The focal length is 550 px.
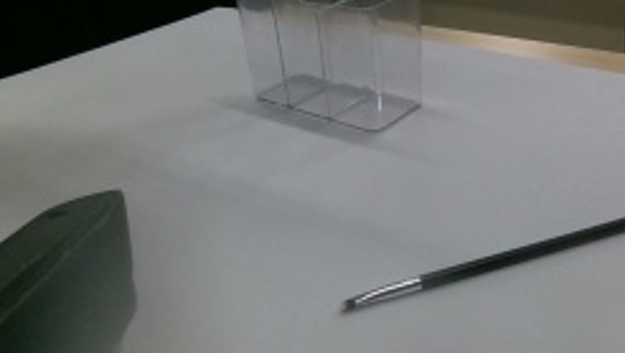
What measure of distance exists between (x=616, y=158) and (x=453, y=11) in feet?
4.78

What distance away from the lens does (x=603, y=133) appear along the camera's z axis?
0.34 meters

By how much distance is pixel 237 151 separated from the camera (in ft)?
1.24

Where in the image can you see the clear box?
(331, 39)

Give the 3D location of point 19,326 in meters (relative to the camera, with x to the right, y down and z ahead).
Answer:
(-0.032, 0.017, 0.063)

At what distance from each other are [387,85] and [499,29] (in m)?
1.38

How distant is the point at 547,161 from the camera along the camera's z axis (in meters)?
0.32

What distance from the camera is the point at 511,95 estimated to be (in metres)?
0.40

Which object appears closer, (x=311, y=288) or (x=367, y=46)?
(x=311, y=288)

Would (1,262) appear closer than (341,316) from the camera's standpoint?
Yes

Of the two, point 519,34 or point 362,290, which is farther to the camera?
point 519,34

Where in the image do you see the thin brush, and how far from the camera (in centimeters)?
[491,265], 24.6 centimeters

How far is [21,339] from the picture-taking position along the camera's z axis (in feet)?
0.21

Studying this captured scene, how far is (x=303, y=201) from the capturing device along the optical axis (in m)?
0.31

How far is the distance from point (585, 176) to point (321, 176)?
0.15 metres

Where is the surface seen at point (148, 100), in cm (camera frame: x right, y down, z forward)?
(-13.8, -6.5, 47.8)

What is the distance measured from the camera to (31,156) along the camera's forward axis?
41.0cm

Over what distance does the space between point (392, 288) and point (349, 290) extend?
20 mm

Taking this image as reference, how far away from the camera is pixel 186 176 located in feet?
1.17
